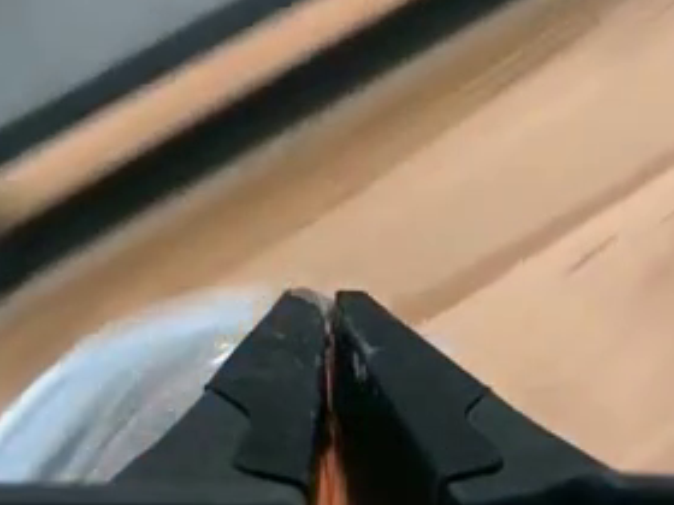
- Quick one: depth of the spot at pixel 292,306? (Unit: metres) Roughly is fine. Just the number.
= 0.10
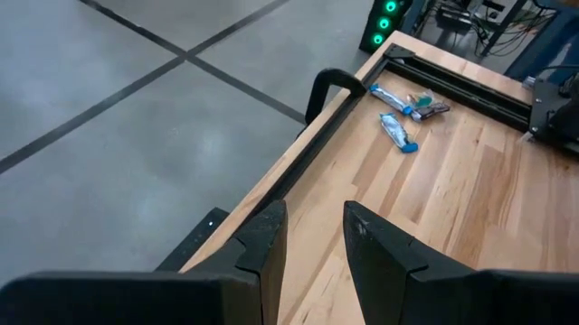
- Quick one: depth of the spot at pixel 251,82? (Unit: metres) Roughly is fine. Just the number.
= 1.95
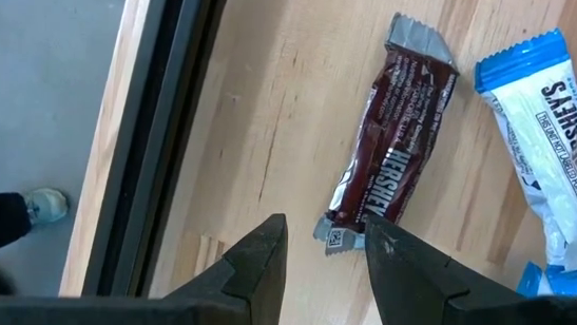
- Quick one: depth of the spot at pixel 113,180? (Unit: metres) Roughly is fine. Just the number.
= 0.13
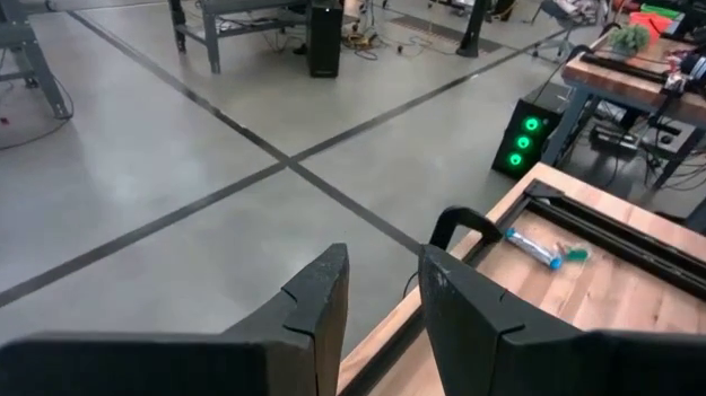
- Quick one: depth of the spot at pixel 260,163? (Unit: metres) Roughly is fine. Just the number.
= 2.23
